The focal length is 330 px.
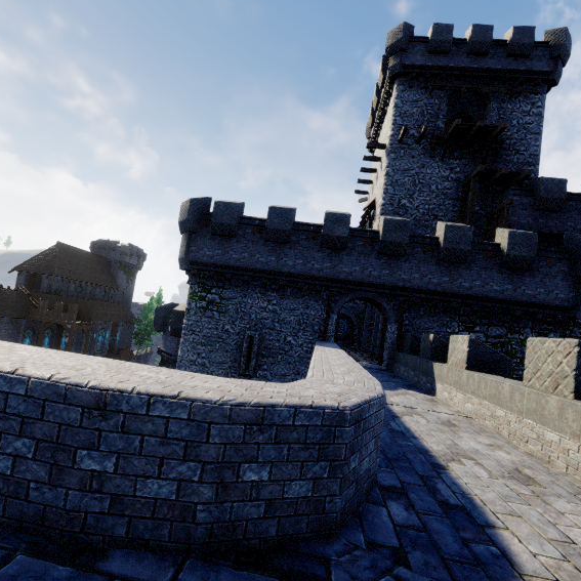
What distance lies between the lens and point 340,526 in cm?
256

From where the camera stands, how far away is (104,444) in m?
2.10

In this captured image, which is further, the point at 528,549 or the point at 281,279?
the point at 281,279

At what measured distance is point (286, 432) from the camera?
2366 millimetres

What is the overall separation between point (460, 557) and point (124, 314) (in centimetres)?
6699

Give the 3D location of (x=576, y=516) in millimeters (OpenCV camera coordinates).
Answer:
(3043, 2421, 3452)

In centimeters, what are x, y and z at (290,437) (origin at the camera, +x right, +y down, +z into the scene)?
(0, 109, 238)

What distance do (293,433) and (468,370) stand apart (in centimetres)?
856

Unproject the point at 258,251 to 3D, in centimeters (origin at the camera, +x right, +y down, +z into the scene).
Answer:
(-174, -207, 1790)

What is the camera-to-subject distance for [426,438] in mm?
5610

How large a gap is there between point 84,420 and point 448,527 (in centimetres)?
314

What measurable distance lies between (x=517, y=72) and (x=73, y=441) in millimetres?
30454

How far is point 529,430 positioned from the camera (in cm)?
583

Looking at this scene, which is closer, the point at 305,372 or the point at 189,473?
the point at 189,473

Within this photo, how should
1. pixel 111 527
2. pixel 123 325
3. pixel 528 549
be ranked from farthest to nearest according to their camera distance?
pixel 123 325 > pixel 528 549 > pixel 111 527

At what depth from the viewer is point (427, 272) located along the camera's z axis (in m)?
17.0

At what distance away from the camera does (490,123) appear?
22632 millimetres

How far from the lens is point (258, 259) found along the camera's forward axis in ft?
58.5

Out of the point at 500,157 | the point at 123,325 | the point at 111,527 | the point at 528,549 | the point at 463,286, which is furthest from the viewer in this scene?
the point at 123,325

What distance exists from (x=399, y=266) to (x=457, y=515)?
49.0ft

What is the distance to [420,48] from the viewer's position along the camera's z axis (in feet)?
76.6

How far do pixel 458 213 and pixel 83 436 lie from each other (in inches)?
964

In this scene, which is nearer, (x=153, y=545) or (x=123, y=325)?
(x=153, y=545)
